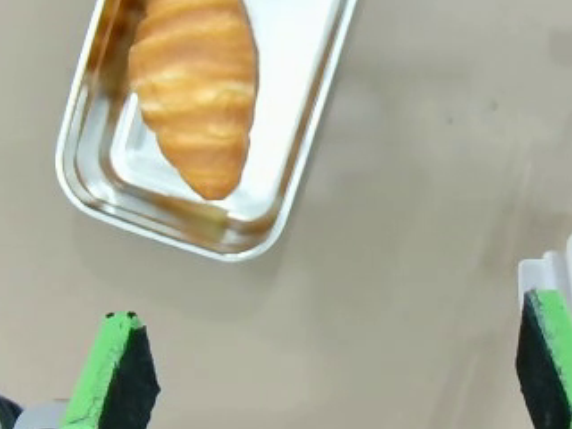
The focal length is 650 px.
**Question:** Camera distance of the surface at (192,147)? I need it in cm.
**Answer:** 34.3 centimetres

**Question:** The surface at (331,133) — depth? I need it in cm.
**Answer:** 36.7 centimetres

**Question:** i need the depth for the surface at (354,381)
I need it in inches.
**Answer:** 15.3 inches

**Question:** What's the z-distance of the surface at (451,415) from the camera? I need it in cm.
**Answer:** 38.6 centimetres

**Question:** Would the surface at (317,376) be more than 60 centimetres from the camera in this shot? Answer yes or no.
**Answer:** no

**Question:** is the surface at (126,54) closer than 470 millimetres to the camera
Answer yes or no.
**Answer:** yes

